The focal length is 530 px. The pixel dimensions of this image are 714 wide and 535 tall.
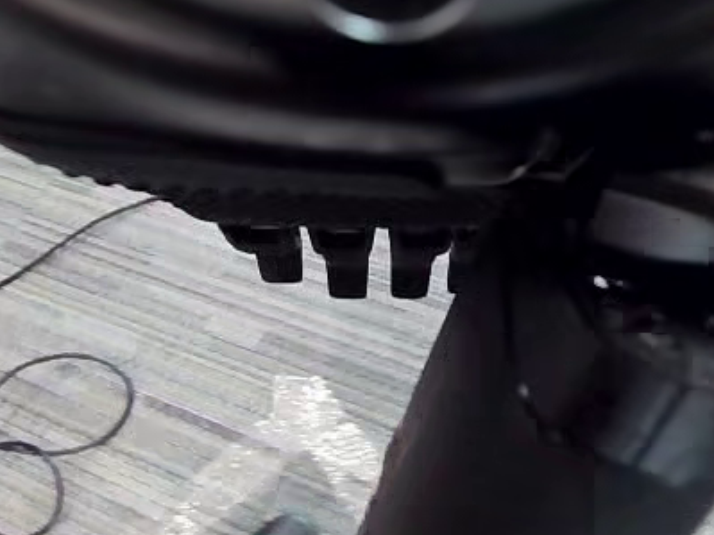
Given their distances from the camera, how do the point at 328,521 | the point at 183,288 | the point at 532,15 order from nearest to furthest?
1. the point at 532,15
2. the point at 328,521
3. the point at 183,288

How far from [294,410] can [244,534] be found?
148 millimetres

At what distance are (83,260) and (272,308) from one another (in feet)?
0.929

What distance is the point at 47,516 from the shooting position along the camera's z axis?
2.044 ft

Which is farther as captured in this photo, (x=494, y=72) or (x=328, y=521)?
(x=328, y=521)

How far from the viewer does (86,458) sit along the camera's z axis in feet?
2.115

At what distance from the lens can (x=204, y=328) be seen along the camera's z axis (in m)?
0.691

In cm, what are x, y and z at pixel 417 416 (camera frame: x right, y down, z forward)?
(0.9, 2.1, 7.3)

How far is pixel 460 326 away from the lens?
2.51 inches

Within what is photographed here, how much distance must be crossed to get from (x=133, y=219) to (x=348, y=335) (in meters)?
0.355

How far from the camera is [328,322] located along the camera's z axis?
0.670m

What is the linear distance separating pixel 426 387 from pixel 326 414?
575mm

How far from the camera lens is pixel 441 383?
2.57 inches

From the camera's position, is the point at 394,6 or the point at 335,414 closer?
the point at 394,6

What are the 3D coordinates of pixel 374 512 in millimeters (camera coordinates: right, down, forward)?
(3, 39, 82)

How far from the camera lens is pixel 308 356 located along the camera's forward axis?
2.149 ft

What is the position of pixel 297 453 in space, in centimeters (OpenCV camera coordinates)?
(-7.0, 21.9, 60.9)

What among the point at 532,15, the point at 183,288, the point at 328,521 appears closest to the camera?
the point at 532,15

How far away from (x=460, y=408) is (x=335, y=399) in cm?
58.7

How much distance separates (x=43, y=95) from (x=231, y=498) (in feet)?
2.055

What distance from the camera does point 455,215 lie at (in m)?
0.068

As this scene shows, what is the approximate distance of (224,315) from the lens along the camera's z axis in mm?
694

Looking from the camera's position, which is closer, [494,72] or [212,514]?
[494,72]
